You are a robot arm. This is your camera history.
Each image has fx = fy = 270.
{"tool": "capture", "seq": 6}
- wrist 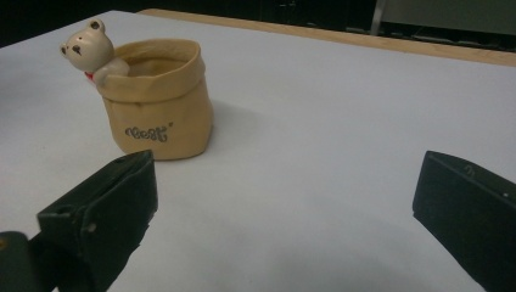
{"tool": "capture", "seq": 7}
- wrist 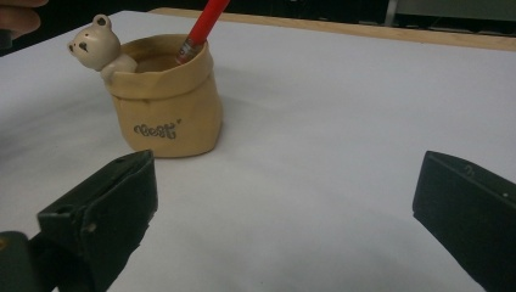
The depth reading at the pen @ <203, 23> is 17.8 cm.
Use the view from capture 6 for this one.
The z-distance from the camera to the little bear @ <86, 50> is 15.8 cm.
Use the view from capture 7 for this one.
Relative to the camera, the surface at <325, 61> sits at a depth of 31.4 cm.
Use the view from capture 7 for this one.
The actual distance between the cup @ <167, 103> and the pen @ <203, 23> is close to 6.0 cm.
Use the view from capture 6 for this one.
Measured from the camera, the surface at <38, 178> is 21.4 cm away.
